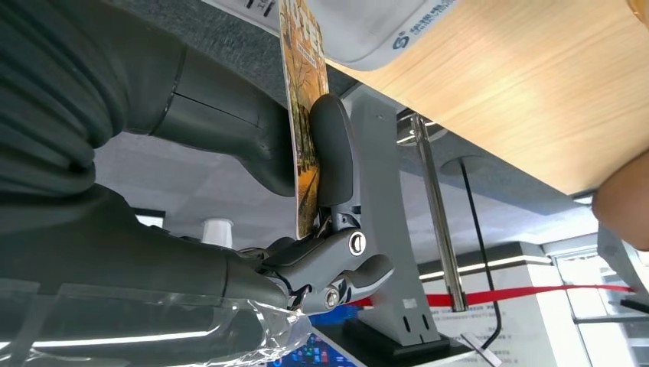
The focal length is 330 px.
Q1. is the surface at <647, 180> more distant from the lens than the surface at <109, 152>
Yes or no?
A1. no

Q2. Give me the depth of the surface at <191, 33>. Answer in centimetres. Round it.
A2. Looking through the camera, the surface at <191, 33> is about 116cm away.

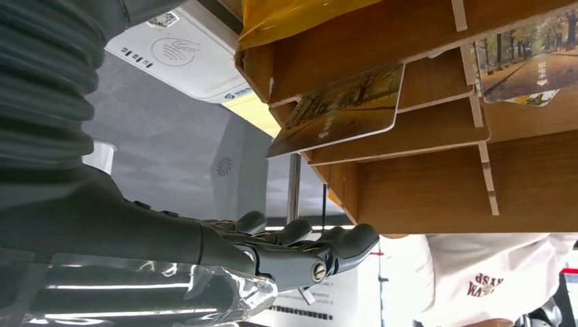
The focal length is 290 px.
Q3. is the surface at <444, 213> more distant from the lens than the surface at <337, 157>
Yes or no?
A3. yes

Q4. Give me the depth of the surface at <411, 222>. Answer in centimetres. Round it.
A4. Looking through the camera, the surface at <411, 222> is about 23cm away.

